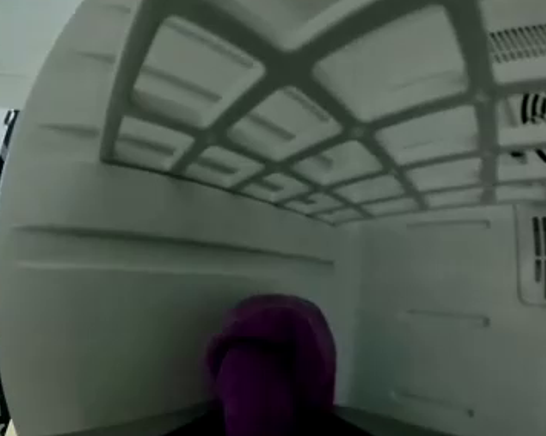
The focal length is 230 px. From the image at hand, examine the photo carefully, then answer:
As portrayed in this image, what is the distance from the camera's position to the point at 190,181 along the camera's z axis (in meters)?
0.106

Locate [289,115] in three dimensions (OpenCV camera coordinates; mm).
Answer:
(11, -70, 161)

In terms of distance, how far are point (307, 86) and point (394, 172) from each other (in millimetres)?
56

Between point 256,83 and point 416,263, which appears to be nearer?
point 256,83

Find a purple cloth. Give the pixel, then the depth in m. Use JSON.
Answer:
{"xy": [272, 360], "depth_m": 0.069}

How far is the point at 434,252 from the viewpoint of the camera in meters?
0.132

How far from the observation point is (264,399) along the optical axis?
59 mm

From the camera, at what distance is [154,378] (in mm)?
73

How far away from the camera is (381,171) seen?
0.091 meters

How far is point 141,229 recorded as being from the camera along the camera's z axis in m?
0.086

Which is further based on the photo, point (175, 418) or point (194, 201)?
point (194, 201)

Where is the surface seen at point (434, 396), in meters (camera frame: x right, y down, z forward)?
(0.107, 0.107, 0.100)

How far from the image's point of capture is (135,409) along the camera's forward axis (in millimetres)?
63

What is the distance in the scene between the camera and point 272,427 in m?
0.054

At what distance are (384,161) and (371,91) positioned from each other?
0.147 meters

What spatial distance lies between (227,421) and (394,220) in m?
0.158

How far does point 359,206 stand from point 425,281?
0.066 meters

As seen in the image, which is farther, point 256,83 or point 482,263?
point 482,263

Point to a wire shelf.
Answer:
[394,60]
